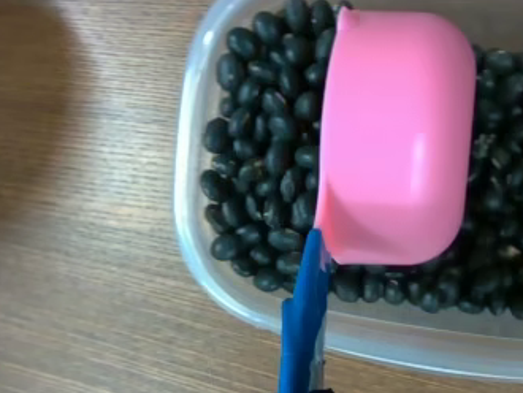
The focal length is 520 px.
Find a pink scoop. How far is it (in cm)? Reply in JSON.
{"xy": [398, 99], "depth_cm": 12.6}
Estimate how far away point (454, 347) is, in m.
0.151
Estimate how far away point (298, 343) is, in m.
0.088
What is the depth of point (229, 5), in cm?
15.5
